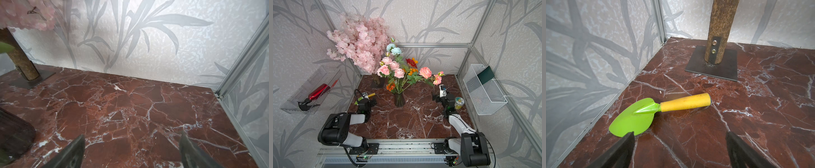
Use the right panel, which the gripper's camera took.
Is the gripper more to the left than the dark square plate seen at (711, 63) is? yes
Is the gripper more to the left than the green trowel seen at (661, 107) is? no
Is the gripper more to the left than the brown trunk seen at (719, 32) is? yes
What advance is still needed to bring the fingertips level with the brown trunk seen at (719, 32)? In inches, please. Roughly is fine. 7in or so.
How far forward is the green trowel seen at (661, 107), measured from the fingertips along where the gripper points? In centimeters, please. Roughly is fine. 8cm more.
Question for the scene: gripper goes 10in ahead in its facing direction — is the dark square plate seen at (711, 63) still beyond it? no
